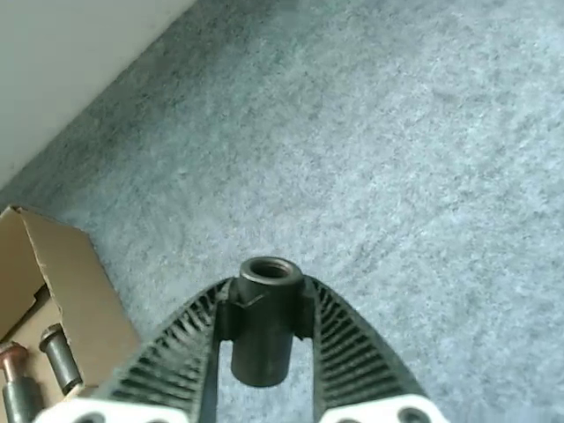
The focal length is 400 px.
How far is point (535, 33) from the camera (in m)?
0.198
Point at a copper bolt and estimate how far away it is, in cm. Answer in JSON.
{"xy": [14, 354], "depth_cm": 26.0}
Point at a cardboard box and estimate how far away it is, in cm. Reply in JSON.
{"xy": [54, 279], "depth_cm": 22.3}
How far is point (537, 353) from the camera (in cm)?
14.8
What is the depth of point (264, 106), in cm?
26.7
